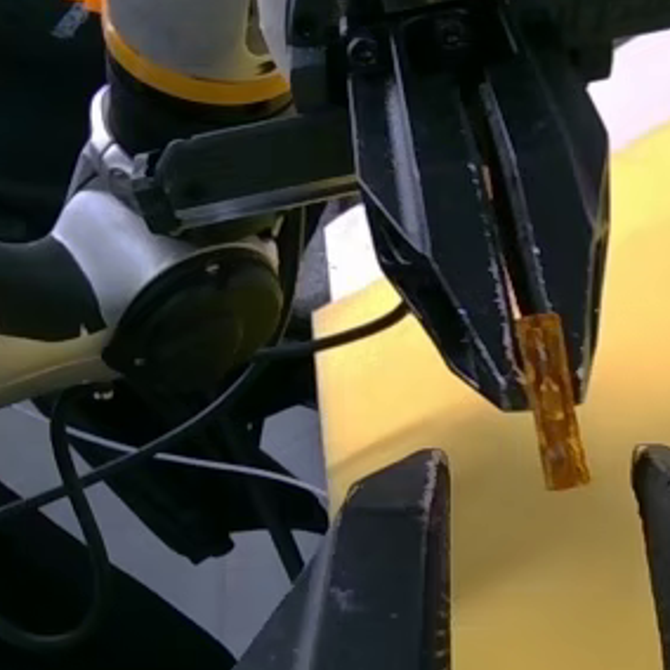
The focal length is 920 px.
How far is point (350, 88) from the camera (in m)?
0.145
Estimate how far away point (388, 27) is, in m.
0.144
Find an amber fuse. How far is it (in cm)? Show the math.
Pixel: (548, 399)
Edge pixels: (535, 314), (568, 488)
Size in the image = √((568 − 535)² + (488 − 314)²) = 177 px
Physical size ≈ 2.0 cm
Distance from the camera = focal length × physical size / size in the image = 920 × 2.0 / 177 = 10.4 cm
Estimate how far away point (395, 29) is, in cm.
14.3
